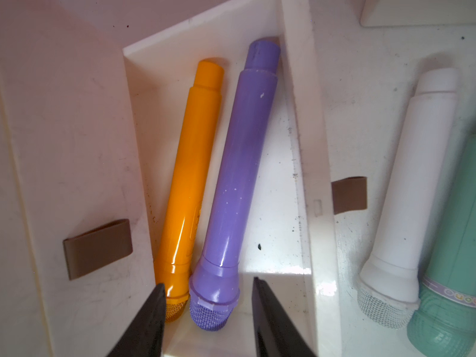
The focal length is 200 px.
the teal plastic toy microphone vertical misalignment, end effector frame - down 10.7 cm
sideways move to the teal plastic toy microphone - right 21.5 cm
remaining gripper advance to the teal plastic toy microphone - 4.8 cm
